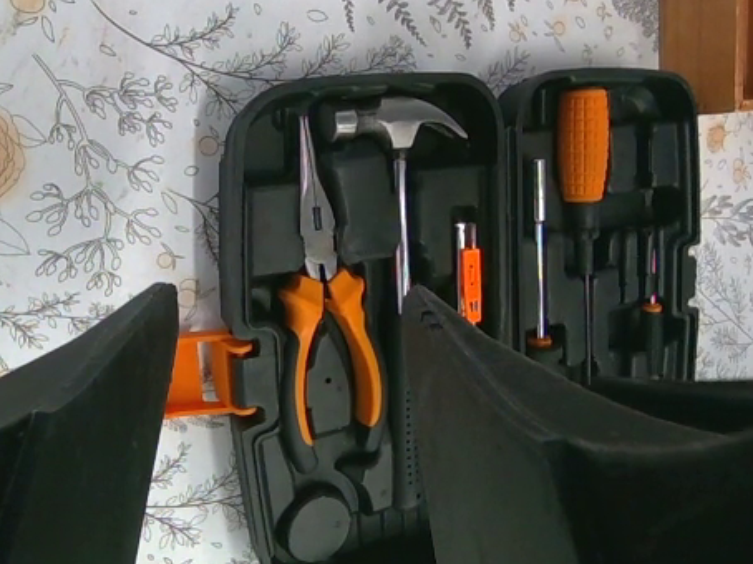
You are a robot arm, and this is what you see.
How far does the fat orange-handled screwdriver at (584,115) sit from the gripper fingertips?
~26.2 cm.
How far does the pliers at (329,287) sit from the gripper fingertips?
~14.8 cm.
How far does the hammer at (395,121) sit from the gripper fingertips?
~17.0 cm.
